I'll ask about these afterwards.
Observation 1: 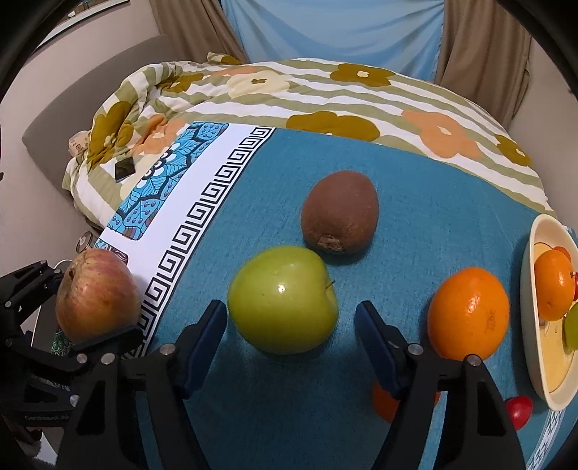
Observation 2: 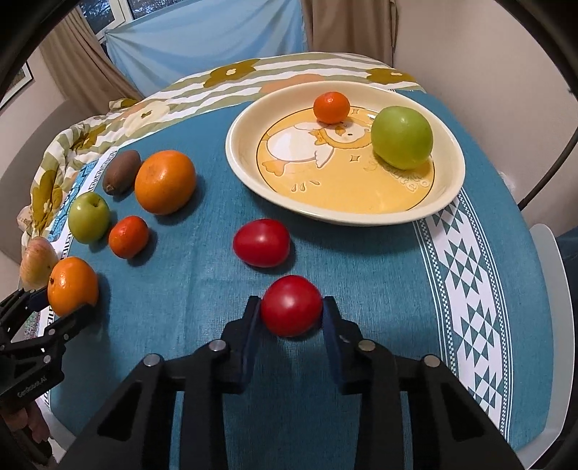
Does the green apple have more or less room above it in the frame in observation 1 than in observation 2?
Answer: more
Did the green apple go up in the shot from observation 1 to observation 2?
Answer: yes
